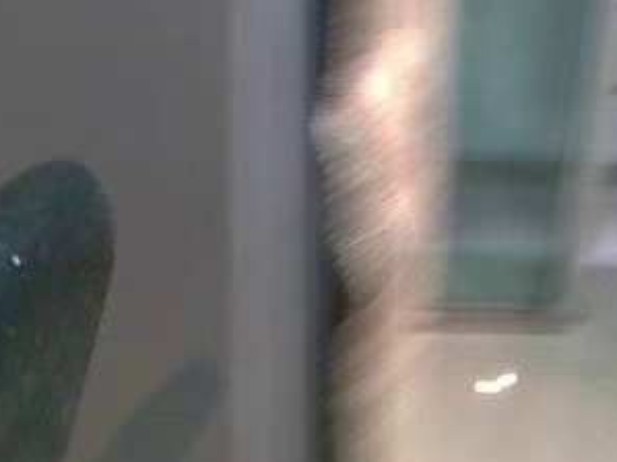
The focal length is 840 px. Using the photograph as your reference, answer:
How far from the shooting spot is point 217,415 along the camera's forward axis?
0.694 feet

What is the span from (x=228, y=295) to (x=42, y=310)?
0.116 m

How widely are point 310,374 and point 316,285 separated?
0.024 meters

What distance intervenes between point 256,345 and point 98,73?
0.073m

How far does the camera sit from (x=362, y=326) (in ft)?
0.636

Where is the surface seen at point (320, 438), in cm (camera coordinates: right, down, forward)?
(0.3, 5.1, 21.7)

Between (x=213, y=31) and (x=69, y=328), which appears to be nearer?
(x=69, y=328)

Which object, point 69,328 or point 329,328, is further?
point 329,328

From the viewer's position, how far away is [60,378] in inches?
3.40

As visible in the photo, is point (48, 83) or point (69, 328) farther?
point (48, 83)

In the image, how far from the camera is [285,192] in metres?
0.183

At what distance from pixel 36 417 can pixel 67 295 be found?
1.3cm

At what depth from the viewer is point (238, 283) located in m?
0.194

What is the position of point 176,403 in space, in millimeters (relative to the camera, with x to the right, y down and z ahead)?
(-32, 41, 209)

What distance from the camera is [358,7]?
0.553 ft

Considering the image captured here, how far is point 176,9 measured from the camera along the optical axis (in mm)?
164

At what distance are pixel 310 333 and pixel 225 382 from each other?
24 mm

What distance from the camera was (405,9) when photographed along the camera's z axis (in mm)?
167

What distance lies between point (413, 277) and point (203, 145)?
5.5 cm

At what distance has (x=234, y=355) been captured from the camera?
0.666 feet

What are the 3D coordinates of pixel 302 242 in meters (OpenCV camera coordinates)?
(-0.001, 0.002, 0.189)
